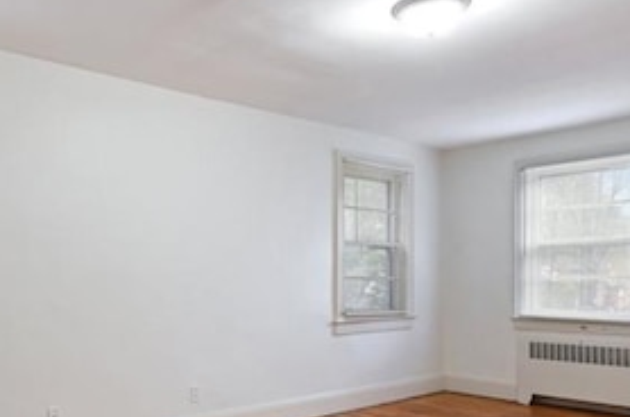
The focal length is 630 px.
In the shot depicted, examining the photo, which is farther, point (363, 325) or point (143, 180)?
point (363, 325)

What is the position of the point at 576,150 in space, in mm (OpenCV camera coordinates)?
(2284, -479, 6353)

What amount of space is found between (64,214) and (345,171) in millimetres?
2976

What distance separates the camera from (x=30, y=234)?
11.9 ft

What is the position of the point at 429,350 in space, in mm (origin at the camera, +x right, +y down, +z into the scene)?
(1141, 1517, 6840)

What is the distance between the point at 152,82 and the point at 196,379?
2174 millimetres

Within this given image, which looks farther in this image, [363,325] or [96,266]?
[363,325]

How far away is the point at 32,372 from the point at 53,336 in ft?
0.85

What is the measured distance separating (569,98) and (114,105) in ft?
11.2

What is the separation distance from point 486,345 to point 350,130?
103 inches

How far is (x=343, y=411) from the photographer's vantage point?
566 cm

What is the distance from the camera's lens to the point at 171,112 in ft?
15.0

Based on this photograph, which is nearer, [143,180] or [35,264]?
[35,264]

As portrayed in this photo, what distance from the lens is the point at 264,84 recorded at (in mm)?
4623

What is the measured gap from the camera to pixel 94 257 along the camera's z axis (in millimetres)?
3952

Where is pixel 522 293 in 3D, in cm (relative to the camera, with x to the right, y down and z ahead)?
(194, 86, 656)

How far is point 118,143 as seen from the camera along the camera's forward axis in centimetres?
418

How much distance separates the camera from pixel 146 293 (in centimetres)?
424

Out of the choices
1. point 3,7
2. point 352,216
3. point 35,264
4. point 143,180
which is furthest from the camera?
point 352,216

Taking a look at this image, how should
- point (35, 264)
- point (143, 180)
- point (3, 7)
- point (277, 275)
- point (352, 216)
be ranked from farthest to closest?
point (352, 216) → point (277, 275) → point (143, 180) → point (35, 264) → point (3, 7)

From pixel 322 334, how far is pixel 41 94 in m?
3.13

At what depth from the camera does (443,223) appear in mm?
7151

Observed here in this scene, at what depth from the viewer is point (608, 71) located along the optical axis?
15.4ft
